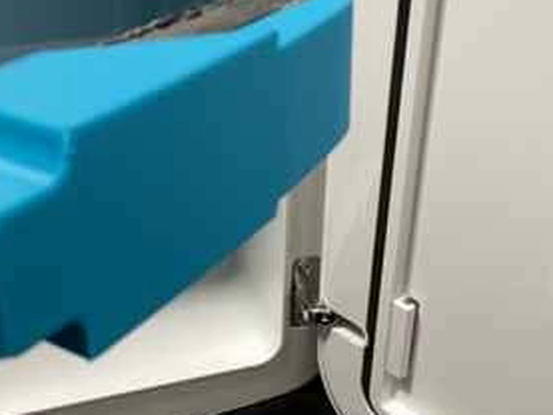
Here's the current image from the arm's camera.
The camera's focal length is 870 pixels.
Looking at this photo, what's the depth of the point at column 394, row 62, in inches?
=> 11.2 in
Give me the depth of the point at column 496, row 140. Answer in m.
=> 0.271 m
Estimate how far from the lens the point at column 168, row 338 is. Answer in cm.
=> 39.1 cm
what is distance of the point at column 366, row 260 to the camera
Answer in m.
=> 0.326 m
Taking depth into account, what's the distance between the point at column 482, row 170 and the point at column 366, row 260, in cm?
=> 6.6 cm
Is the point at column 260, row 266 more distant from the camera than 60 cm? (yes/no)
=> no
